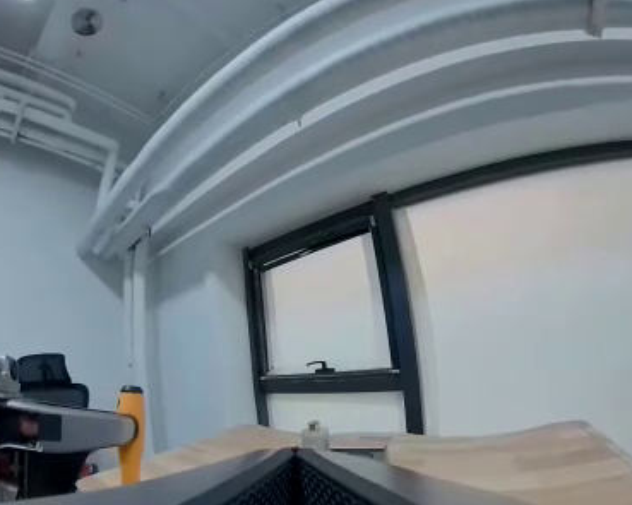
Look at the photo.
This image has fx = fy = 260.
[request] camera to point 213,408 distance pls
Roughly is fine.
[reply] About 115 cm
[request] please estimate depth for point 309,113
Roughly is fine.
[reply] About 99 cm
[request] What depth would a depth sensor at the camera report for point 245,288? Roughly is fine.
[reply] About 152 cm
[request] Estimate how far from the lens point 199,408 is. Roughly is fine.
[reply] About 121 cm
